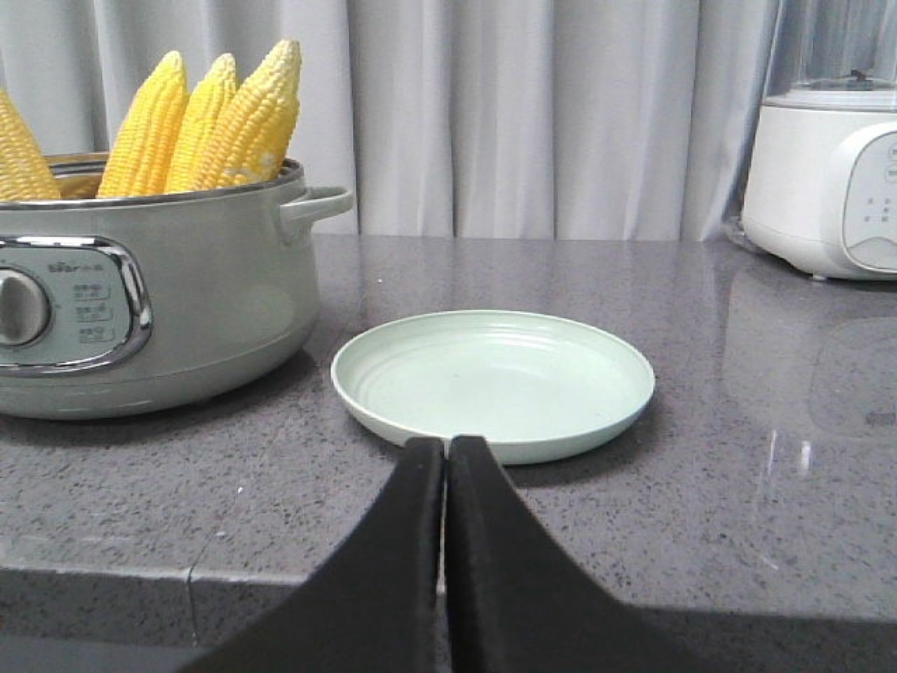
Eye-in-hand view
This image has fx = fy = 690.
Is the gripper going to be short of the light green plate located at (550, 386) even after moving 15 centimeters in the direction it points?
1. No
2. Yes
2
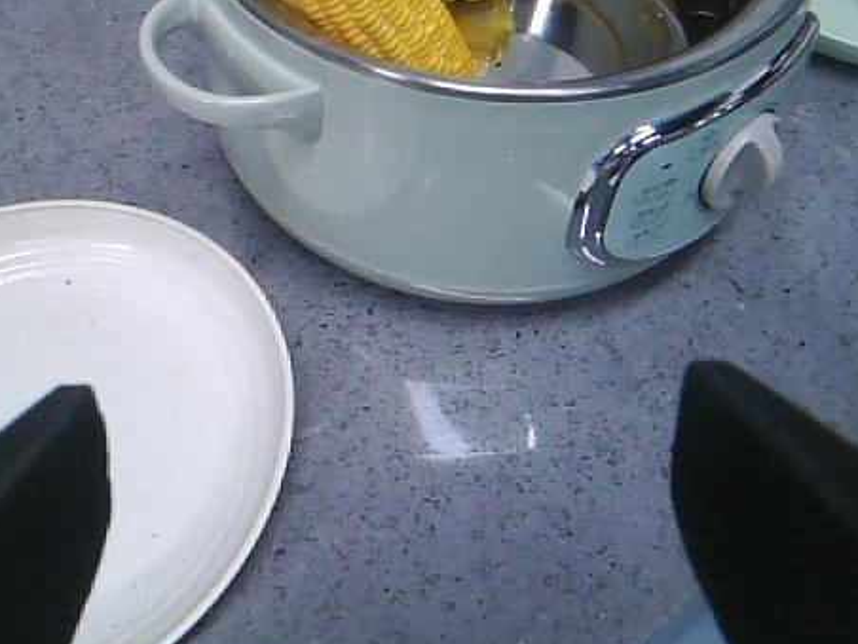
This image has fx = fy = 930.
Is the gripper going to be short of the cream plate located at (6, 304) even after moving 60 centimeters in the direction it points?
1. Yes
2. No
2
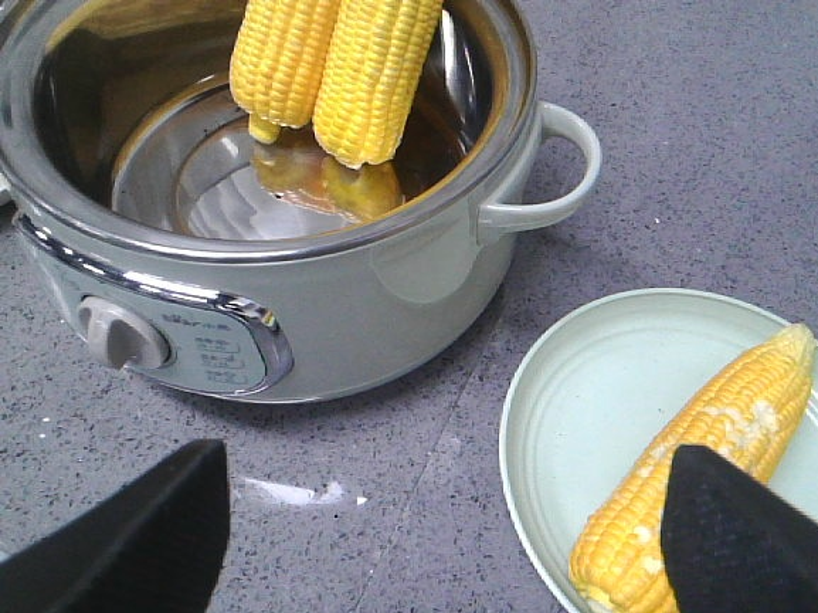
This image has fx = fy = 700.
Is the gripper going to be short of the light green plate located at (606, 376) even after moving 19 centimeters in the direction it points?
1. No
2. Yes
2
